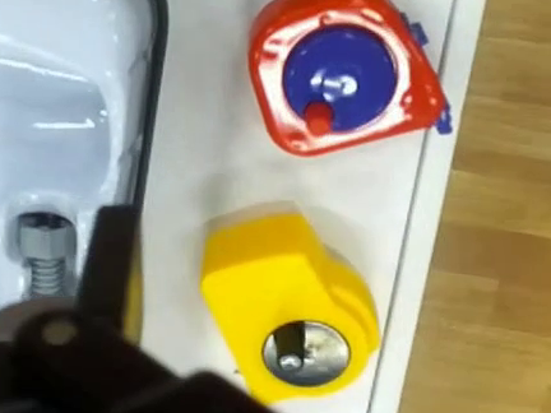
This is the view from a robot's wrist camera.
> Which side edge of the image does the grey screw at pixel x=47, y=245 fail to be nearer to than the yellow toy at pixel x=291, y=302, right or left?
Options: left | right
right
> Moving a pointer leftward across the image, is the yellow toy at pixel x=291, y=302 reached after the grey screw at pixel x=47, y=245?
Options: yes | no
no
